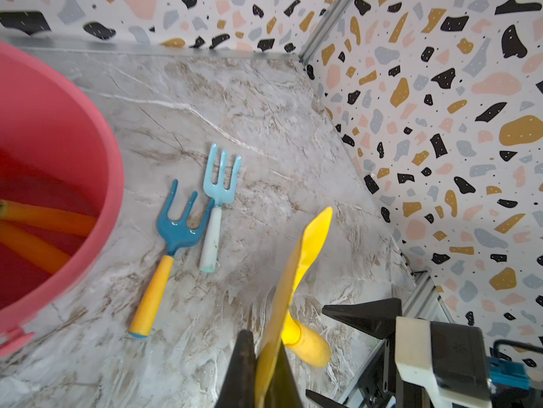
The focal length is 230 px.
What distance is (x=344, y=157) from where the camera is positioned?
664 mm

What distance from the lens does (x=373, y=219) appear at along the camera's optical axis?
63.8 cm

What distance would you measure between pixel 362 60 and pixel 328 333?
647 millimetres

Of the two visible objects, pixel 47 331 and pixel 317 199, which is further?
pixel 317 199

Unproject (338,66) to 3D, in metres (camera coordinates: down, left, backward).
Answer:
(-0.374, -0.195, -0.694)

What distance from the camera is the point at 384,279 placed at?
579 mm

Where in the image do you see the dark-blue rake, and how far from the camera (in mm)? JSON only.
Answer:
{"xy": [179, 230], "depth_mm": 352}

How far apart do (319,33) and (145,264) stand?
72.8 centimetres

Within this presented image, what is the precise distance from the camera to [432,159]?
0.600 meters

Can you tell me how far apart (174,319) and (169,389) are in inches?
3.12

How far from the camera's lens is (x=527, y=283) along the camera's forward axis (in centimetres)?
54.0

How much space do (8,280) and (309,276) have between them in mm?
437

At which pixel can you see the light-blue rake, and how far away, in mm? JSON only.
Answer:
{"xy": [221, 184], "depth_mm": 419}

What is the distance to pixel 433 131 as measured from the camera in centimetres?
58.3

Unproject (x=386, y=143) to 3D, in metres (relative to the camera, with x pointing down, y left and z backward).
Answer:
(-0.157, -0.322, -0.665)

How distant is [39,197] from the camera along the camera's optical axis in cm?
27.5

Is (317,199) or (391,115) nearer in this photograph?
(317,199)

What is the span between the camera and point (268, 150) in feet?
1.693

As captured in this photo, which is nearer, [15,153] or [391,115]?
[15,153]
